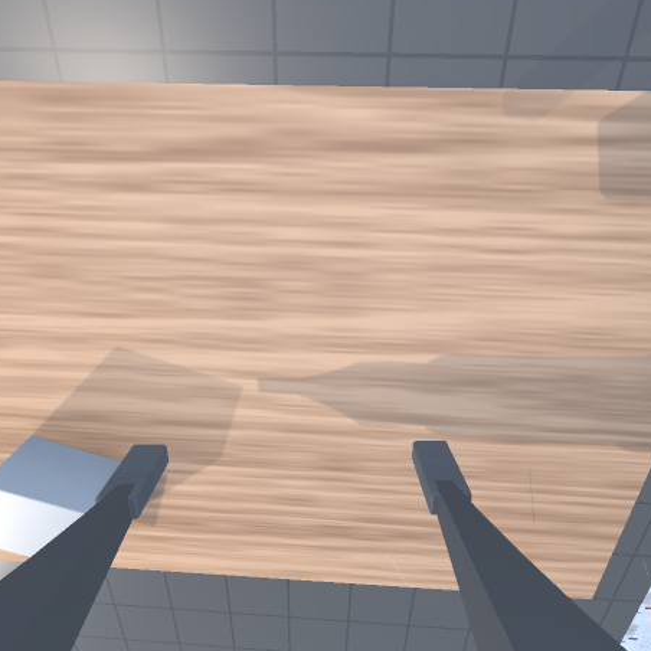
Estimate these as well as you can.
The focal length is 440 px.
(1) Quick one: the block located at <39, 494> nearer the lens than the spot at pixel <107, 55>? Yes or no?
Solution: No
(2) How long would a straight line from the block located at <39, 494> to the spot at pixel <598, 343> be (inches)?
Solution: 9.0 inches
(3) Say the depth of the spot at pixel <257, 310>. Measure in inches.
Solution: 6.6 inches
(4) the spot at pixel <153, 507> vs the spot at pixel <418, 108>, which is further away
Solution: The spot at pixel <153, 507>
(5) what depth is the spot at pixel <365, 506> at
Measure in inches.
Solution: 8.2 inches
(6) Estimate the camera's range to the spot at pixel <598, 343>. Measure in inches.
Solution: 6.6 inches
(7) How far does the camera sit from the spot at pixel <648, 415> (inches)?
Solution: 7.0 inches
(8) Any idea how far the spot at pixel <257, 310> is from the spot at pixel <107, 55> (inches)?
Solution: 3.6 inches
